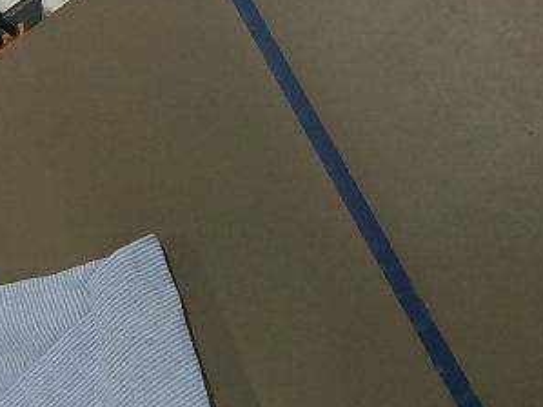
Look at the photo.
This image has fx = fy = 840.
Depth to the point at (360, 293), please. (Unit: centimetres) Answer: 40.7
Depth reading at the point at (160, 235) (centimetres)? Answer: 45.9
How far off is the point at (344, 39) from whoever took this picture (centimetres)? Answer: 44.6
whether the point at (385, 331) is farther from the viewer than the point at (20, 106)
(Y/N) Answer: N
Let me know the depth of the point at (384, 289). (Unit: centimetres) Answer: 40.2
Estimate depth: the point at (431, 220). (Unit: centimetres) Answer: 40.2
